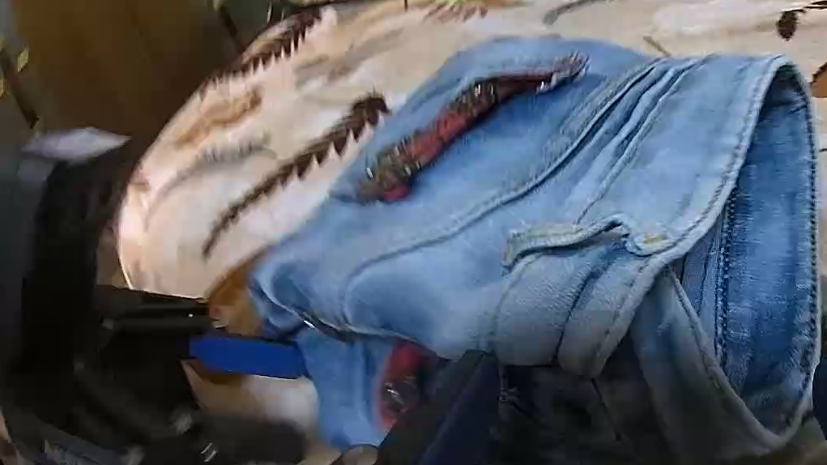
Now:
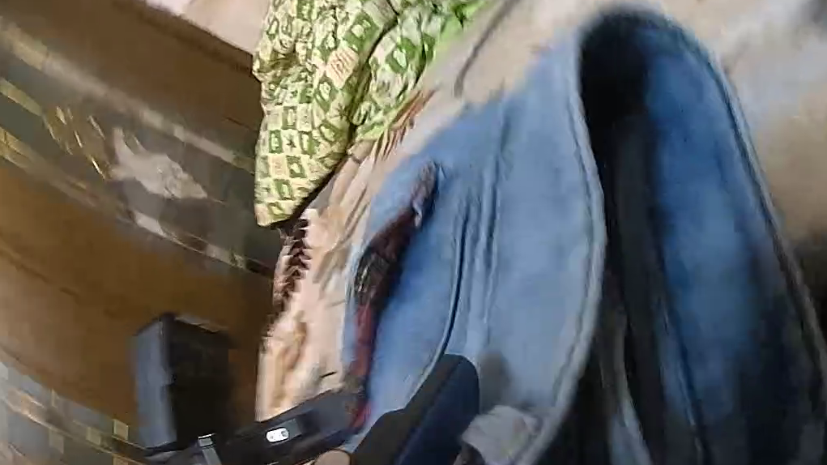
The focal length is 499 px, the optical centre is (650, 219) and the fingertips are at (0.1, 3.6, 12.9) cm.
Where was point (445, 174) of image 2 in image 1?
[587, 73]
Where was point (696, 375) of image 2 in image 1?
[729, 304]
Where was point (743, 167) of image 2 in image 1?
[809, 210]
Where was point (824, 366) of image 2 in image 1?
[816, 345]
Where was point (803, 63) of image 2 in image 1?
out of view
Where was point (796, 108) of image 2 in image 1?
out of view
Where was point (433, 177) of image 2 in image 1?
[578, 69]
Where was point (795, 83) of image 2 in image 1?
out of view
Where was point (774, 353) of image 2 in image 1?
[787, 322]
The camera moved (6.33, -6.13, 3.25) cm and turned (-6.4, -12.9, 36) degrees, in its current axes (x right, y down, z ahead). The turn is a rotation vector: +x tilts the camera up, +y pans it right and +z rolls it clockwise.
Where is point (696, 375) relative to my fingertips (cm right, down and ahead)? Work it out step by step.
In image 1: (729, 304)
Lens distortion: small
Without the rotation = (729, 304) rotated by (6.4, 12.9, -36) degrees = (863, 153)
Disparity in y = 153 - 375 = -222 px
Pixels from centre = 153 - 219 = -66 px
Depth = (focal length * move down - pixels from centre * move ahead) / disparity = (499 * (-6.13) - (-66) * 3.25) / (-222) = (-3058.87 - (-214.5)) / (-222) = -2844.37 / (-222) = 12.8 cm
Right of the camera = (x - centre x) * depth / focal length = (696 - 650) * 12.8 / 499 = 1.2 cm
Down from the camera = (y - centre y) * depth / focal length = (375 - 219) * 12.8 / 499 = 4.0 cm
From the fingertips = (right, down, depth) - fingertips = (1.2, 4.0, 12.8) - (0.1, 3.6, 12.9) = (1.1, 0.4, -0.1) cm
Between the fingers? yes
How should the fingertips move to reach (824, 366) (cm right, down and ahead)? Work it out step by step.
In image 1: (816, 345)
Lens distortion: large, but it has little effect on this depth
Without the rotation = (816, 345) rotated by (6.4, 12.9, -36) degrees = (976, 131)
Disparity in y = 131 - 366 = -235 px
Pixels from centre = 131 - 219 = -88 px
Depth = (focal length * move down - pixels from centre * move ahead) / disparity = (499 * (-6.13) - (-88) * 3.25) / (-235) = (-3058.87 - (-286)) / (-235) = -2772.87 / (-235) = 11.8 cm
Right of the camera ≈ 4.4 cm
Down from the camera ≈ 3.7 cm
From the fingertips = (right, down, depth) - fingertips = (4.4, 3.7, 11.8) - (0.1, 3.6, 12.9) = (4.3, 0.1, -1.1) cm
Between the fingers? maybe
